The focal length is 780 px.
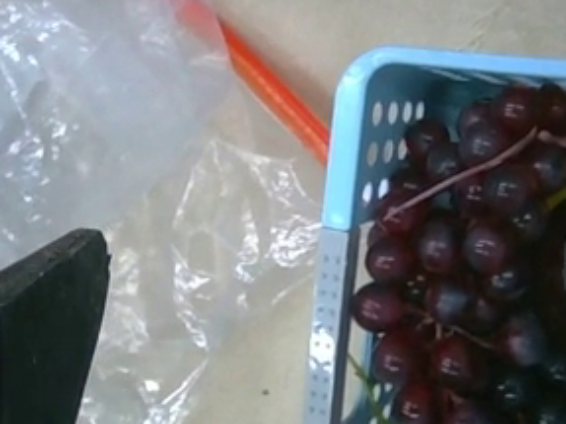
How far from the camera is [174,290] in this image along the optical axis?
406mm

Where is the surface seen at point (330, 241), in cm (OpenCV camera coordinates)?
(1.7, 1.0, 27.5)

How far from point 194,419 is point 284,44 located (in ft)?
0.65

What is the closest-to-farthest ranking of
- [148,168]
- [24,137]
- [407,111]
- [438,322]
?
[438,322] < [407,111] < [148,168] < [24,137]

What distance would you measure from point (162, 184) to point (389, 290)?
165 mm

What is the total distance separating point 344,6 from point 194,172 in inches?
4.40

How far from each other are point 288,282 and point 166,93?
0.11 m

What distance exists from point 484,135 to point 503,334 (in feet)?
0.24

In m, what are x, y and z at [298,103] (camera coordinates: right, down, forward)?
(0.007, -0.049, 0.351)

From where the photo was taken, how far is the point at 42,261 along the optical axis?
0.417 ft

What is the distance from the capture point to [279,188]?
37.2 cm

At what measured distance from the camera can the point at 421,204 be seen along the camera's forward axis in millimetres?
272

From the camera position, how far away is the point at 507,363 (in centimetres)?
27.9

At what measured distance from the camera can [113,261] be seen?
0.42 m

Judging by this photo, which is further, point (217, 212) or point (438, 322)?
point (217, 212)

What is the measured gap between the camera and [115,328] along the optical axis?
1.393 ft

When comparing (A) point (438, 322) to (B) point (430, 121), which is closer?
(A) point (438, 322)

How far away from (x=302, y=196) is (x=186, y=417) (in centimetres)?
13.7

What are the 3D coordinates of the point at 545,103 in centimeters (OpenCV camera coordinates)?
(9.2, -3.8, 26.3)

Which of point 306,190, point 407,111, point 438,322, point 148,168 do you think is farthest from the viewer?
point 148,168

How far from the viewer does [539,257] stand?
0.27 meters

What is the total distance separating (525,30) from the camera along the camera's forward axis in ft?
1.03
